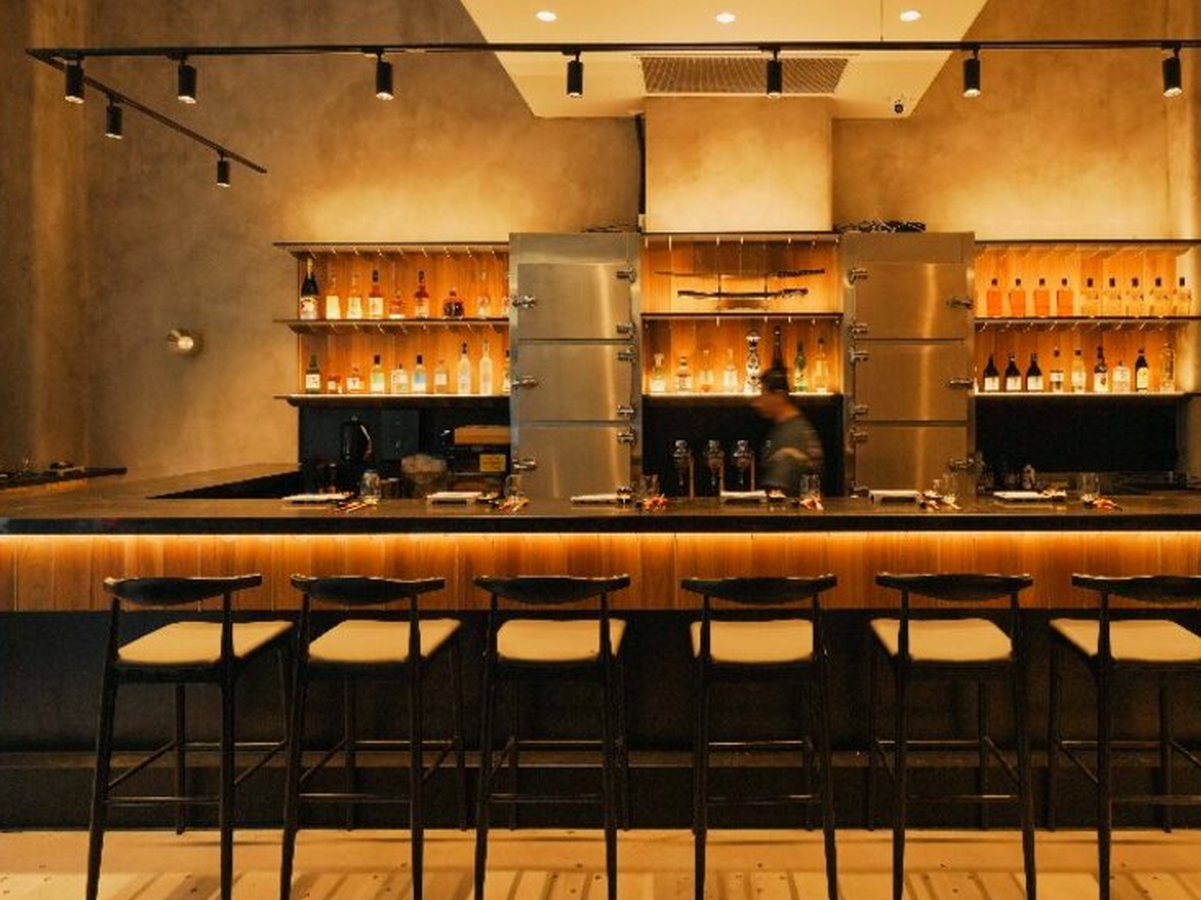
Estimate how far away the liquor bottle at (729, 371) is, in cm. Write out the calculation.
Opposite edges: (728, 349), (731, 394)
Real span ≈ 28.8 cm
Span in the image = √((731 - 728)² + (394 - 349)²) = 45 px
Focal length ≈ 890 px
Distance from the camera = focal length · real span / span in the image = 890 · 28.8 / 45 = 569.6 cm
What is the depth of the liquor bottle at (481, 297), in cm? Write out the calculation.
Opposite edges: (482, 269), (481, 319)
Real span ≈ 32.7 cm
Span in the image = √((482 - 481)² + (319 - 269)²) = 50 px
Distance from the camera = focal length · real span / span in the image = 890 · 32.7 / 50 = 582.1 cm
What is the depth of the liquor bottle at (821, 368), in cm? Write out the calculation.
Opposite edges: (819, 336), (824, 393)
Real span ≈ 36.9 cm
Span in the image = √((824 - 819)² + (393 - 336)²) = 57 px
Distance from the camera = focal length · real span / span in the image = 890 · 36.9 / 57 = 576.2 cm
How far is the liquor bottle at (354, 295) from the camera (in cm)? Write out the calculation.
Opposite edges: (354, 275), (354, 320)
Real span ≈ 29.4 cm
Span in the image = 320 - 275 = 45 px
Distance from the camera = focal length · real span / span in the image = 890 · 29.4 / 45 = 581.5 cm
